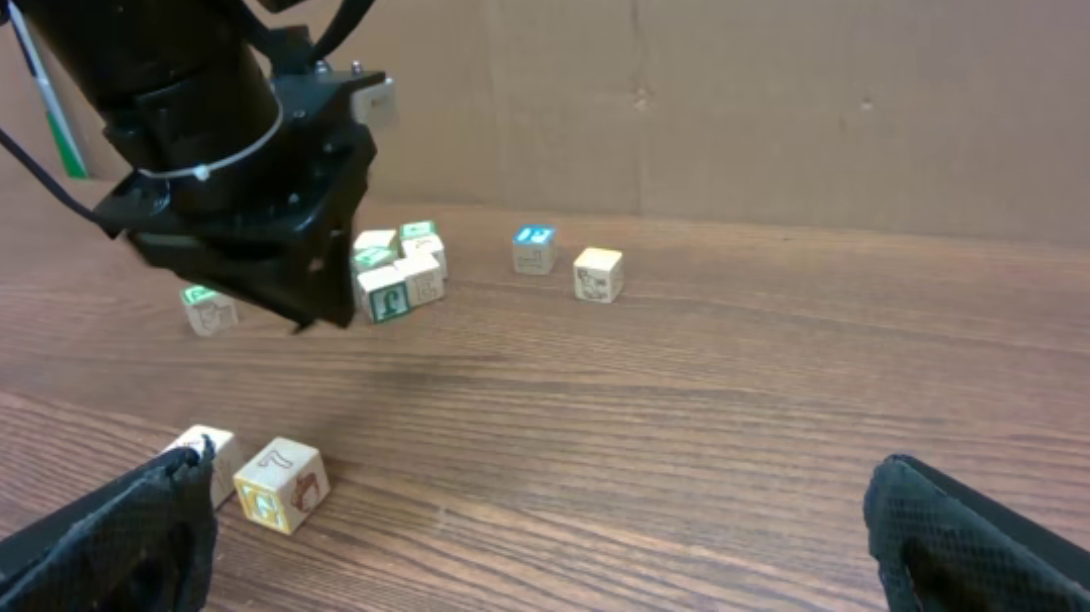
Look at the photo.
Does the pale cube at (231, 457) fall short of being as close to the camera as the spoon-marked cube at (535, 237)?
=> No
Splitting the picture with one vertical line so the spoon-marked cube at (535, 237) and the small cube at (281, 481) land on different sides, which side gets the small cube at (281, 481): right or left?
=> Left
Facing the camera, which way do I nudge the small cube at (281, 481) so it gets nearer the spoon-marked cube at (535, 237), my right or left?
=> Left
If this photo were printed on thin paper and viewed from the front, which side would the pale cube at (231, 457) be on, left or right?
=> Left
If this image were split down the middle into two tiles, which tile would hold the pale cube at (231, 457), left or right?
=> Left
